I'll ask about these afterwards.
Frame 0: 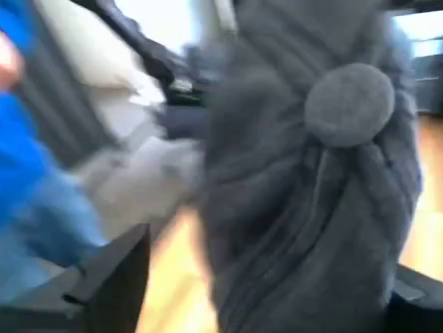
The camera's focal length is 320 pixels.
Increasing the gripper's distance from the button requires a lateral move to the left.
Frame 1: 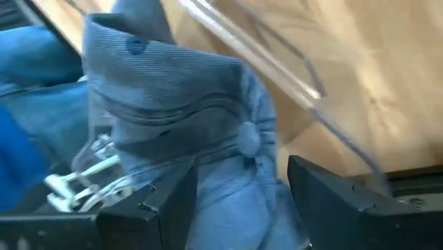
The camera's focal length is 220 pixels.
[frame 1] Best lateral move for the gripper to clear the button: right.
